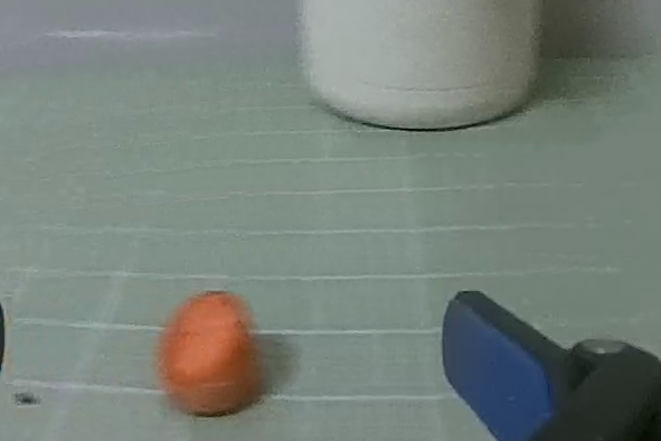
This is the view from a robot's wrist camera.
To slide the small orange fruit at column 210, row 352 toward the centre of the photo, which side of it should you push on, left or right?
Left.
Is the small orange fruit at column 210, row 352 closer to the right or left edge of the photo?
Left.
